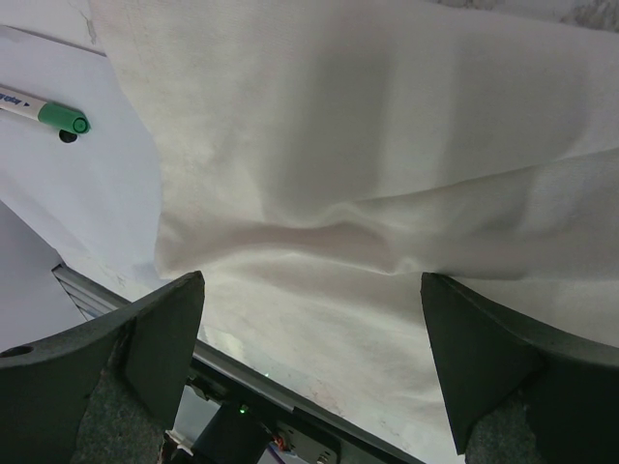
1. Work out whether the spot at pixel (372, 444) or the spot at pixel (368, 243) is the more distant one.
The spot at pixel (372, 444).
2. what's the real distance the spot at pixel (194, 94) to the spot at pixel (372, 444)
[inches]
Roughly 12.0 in.
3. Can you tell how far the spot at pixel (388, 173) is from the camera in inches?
Roughly 5.3 in.
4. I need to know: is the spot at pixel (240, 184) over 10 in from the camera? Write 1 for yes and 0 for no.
0
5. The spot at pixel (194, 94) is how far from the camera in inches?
Roughly 6.1 in.
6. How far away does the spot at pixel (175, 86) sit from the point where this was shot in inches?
Roughly 6.2 in.
